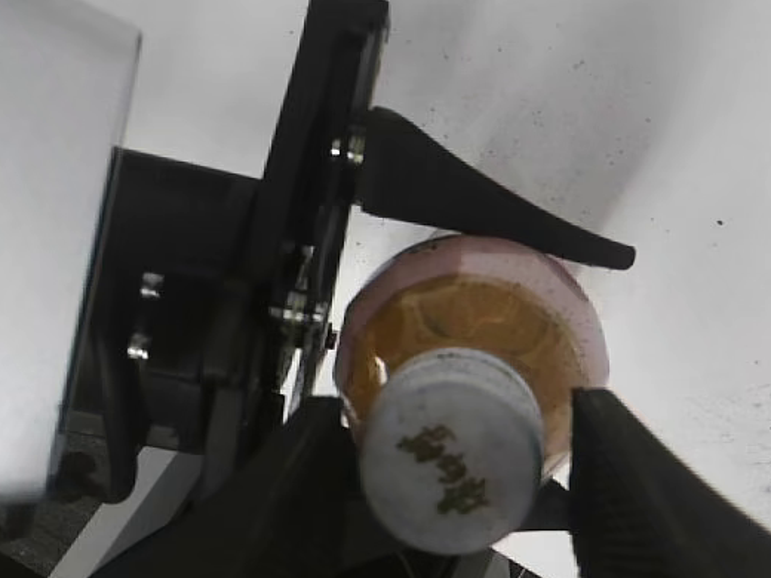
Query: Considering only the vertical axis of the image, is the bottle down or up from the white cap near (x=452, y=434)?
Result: up
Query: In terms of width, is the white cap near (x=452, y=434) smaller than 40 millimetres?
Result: Yes.
